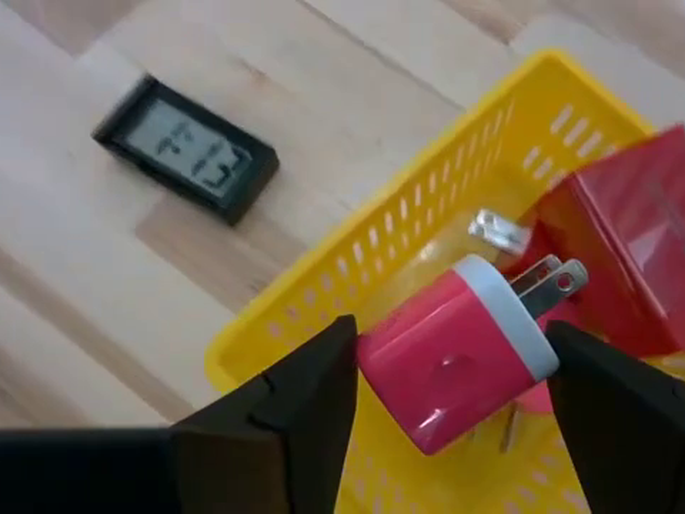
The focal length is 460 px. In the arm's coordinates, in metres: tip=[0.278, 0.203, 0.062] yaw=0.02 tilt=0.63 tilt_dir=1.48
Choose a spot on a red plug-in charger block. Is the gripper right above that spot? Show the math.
Red plug-in charger block: at (660, 243)
Where the gripper would land: (455, 338)
Offset right in the picture ≈ 0.057 m
Offset up in the picture ≈ 0.026 m
Picture right, in the arm's axes = (cos(yaw), sin(yaw)) = (cos(0.02), sin(0.02)) = (1.000, 0.020)
Picture up, in the arm's axes = (-sin(yaw), cos(yaw)) = (-0.020, 1.000)
Move = offset right × picture right + offset up × picture up = 0.057 × (1.000, 0.020) + 0.026 × (-0.020, 1.000) = (0.056, 0.027) m
Goal = tip + move = (0.278, 0.203) + (0.056, 0.027) = (0.334, 0.230) m
Length of the move = √(0.056² + 0.027²) = 0.062 m
Lined up (within 0.02 m)? 0.062 ≥ 0.02, so no
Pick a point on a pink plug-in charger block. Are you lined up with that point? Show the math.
Pink plug-in charger block: at (445, 359)
Where the gripper would land: (455, 338)
Offset right in the picture ≈ -0.005 m
Offset up in the picture ≈ -0.006 m
Picture right, in the arm's axes = (cos(yaw), sin(yaw)) = (cos(0.02), sin(0.02)) = (1.000, 0.020)
Picture up, in the arm's axes = (-sin(yaw), cos(yaw)) = (-0.020, 1.000)
Move = offset right × picture right + offset up × picture up = -0.005 × (1.000, 0.020) + (-0.006) × (-0.020, 1.000) = (-0.005, -0.006) m
Goal = tip + move = (0.278, 0.203) + (-0.005, -0.006) = (0.273, 0.197) m
Length of the move = √((-0.005)² + (-0.006)²) = 0.008 m
Lined up (within 0.02 m)? 0.008 < 0.02, so yes
